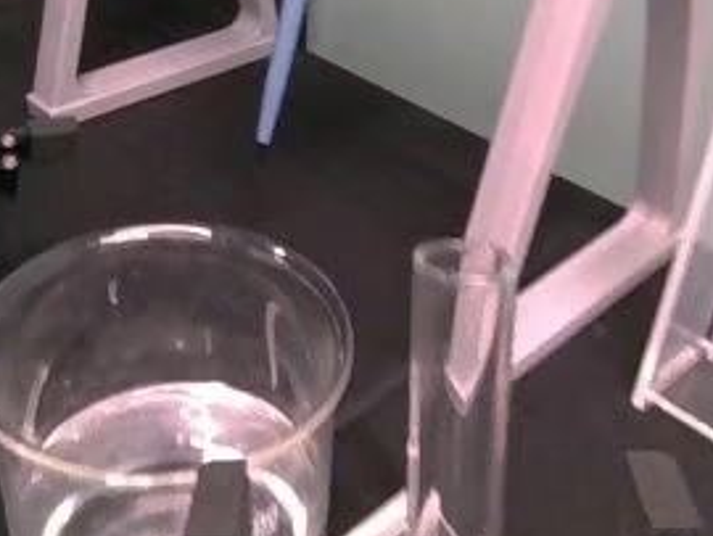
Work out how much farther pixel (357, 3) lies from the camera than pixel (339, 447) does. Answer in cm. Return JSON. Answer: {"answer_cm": 60.1}
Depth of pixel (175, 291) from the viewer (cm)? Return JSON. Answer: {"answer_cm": 30.4}
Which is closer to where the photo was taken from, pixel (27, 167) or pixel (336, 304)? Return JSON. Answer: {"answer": "pixel (336, 304)"}
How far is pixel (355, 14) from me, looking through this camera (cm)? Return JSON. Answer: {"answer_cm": 101.9}
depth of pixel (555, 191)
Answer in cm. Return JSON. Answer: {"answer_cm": 54.5}
